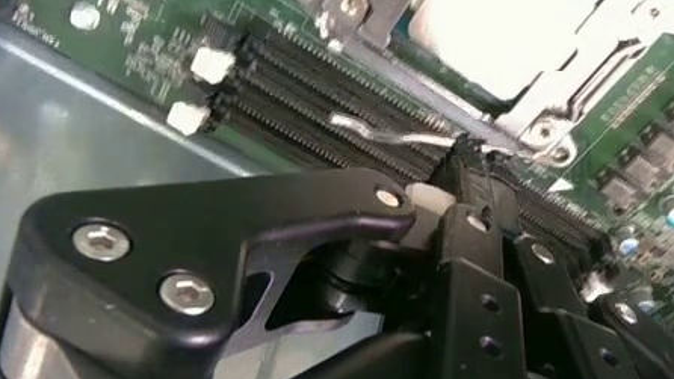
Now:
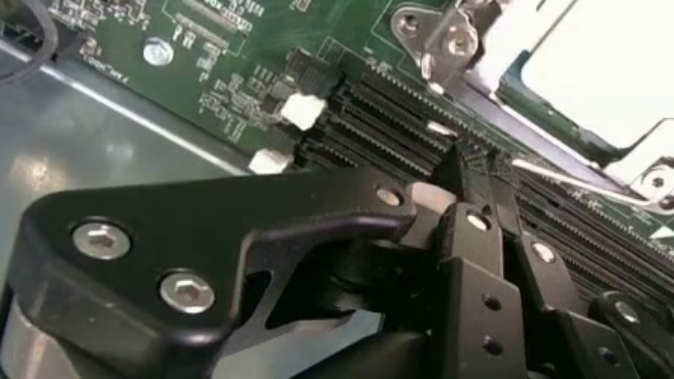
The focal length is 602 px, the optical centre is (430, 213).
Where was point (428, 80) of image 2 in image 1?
[326, 39]
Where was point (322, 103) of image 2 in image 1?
[230, 59]
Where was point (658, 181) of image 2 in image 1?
[545, 133]
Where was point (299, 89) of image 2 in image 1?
[208, 45]
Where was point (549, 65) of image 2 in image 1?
[432, 20]
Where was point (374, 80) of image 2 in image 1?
[278, 41]
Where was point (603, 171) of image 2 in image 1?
[494, 123]
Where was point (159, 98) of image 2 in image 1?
[88, 62]
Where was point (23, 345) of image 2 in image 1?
on the gripper
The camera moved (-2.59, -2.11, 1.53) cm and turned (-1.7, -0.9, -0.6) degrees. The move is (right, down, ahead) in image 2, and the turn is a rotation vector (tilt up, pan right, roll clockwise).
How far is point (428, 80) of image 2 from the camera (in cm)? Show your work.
In image 1: (326, 39)
Lens distortion: small
Corrected for the turn = (326, 39) rotated by (1.7, 0.9, 0.6) degrees = (337, 19)
Shift in x = 337 − 428 = -91 px
Pixels from centre = 337 − 430 = -93 px
Depth = (focal length × move right − pixels from centre × move ahead) / shift = (602 × (-2.59) − (-93) × 1.53) / (-91) = (-1559.18 − (-142.29)) / (-91) = -1416.89 / (-91) = 15.6 cm
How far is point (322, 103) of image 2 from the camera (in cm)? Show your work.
In image 1: (230, 59)
Lens distortion: small
Corrected for the turn = (230, 59) rotated by (1.7, 0.9, 0.6) degrees = (241, 39)
Shift in x = 241 − 322 = -81 px
Pixels from centre = 241 − 430 = -189 px
Depth = (focal length × move right − pixels from centre × move ahead) / shift = (602 × (-2.59) − (-189) × 1.53) / (-81) = (-1559.18 − (-289.17)) / (-81) = -1270.01 / (-81) = 15.7 cm
